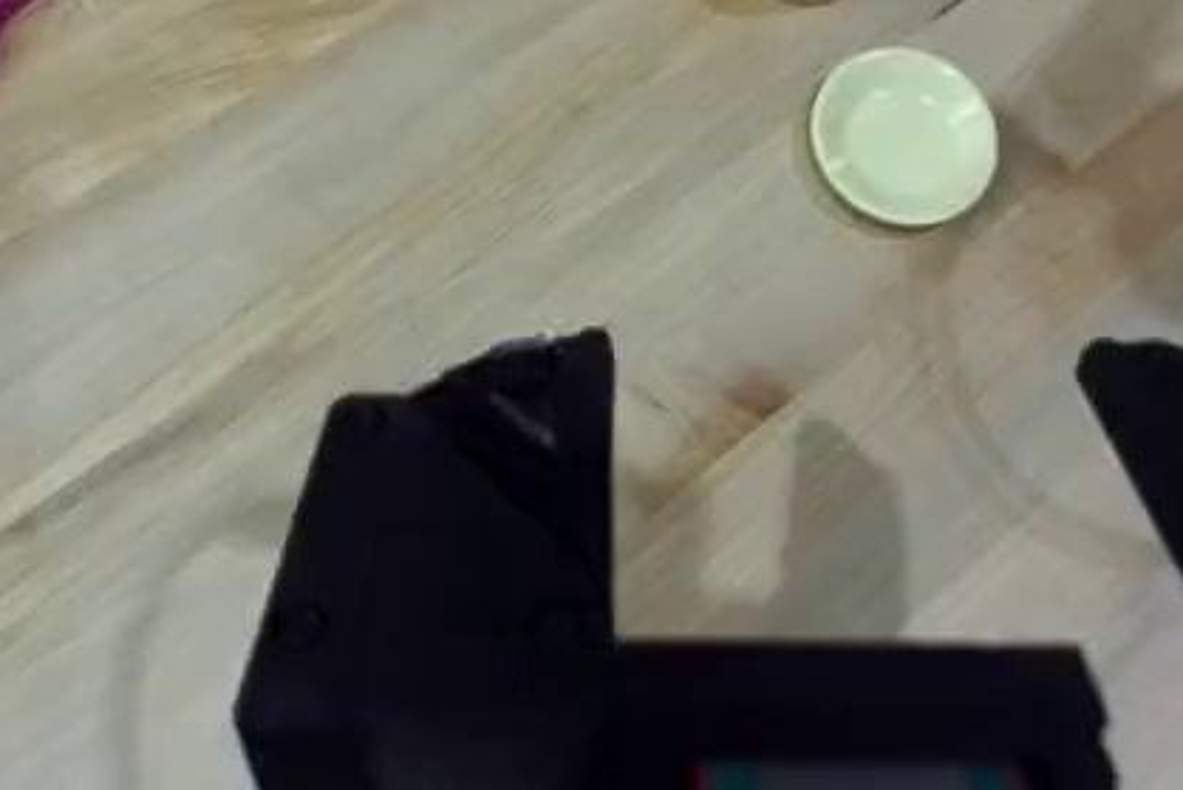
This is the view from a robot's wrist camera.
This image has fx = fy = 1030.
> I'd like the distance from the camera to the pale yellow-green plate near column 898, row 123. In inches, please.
17 inches.
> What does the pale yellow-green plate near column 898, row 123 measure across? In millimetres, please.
80 millimetres.
